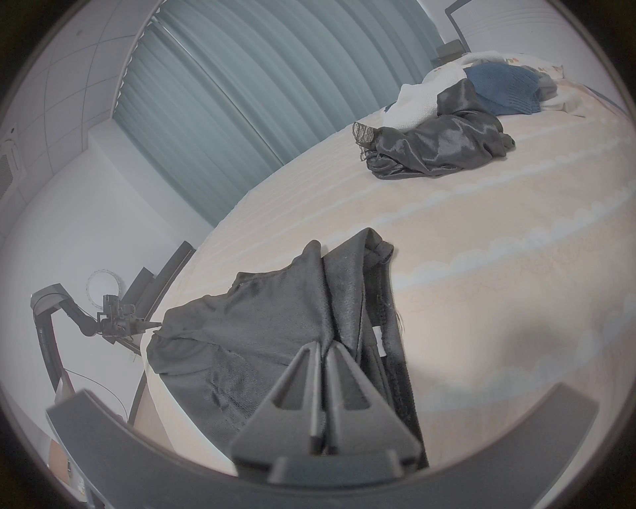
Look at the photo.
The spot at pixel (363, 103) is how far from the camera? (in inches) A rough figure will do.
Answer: about 40 in
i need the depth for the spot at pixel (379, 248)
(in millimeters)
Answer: about 130 mm
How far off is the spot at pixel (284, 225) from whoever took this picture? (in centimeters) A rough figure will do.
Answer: about 32 cm
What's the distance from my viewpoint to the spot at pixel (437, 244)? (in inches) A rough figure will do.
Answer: about 5 in
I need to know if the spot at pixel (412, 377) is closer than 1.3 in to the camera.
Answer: no
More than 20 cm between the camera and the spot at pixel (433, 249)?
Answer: no
